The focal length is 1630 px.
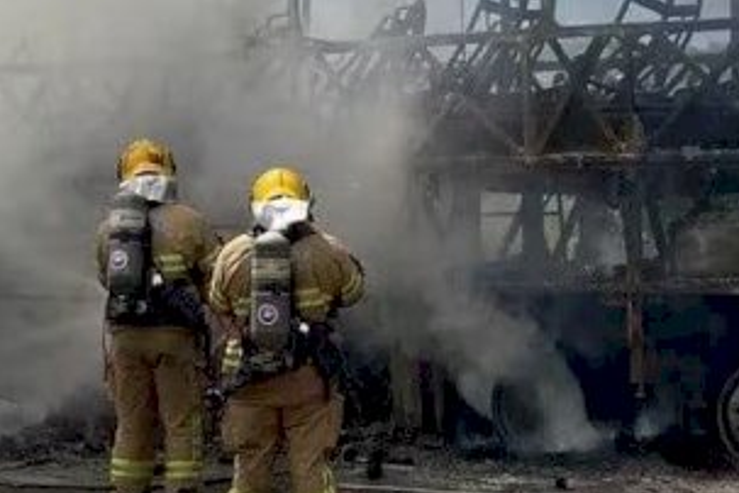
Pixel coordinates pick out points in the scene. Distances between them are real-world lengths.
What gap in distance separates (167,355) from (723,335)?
439cm

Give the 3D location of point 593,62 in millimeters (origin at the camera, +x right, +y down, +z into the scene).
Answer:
(1459, -1196, 10501)

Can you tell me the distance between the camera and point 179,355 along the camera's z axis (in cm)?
773

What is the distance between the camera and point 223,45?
12.0 meters

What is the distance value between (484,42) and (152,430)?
4215mm

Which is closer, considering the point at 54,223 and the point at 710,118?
the point at 710,118

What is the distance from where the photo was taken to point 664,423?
10920mm

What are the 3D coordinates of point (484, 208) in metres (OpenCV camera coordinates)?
(0.82, -0.27, 11.56)

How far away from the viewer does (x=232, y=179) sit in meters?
11.6

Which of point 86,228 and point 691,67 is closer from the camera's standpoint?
point 691,67

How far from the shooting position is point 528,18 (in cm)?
1109

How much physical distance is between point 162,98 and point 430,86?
6.92ft

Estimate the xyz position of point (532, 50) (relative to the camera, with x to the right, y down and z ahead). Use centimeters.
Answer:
(108, -129, 1064)

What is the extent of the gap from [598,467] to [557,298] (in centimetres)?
132

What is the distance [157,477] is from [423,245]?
2593 mm

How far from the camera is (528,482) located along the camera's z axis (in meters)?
9.55

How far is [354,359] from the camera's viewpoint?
1151 centimetres

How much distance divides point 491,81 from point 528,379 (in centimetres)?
206

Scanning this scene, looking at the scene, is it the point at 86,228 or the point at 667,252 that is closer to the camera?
the point at 667,252

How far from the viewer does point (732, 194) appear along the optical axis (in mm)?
10498

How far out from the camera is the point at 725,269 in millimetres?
10181
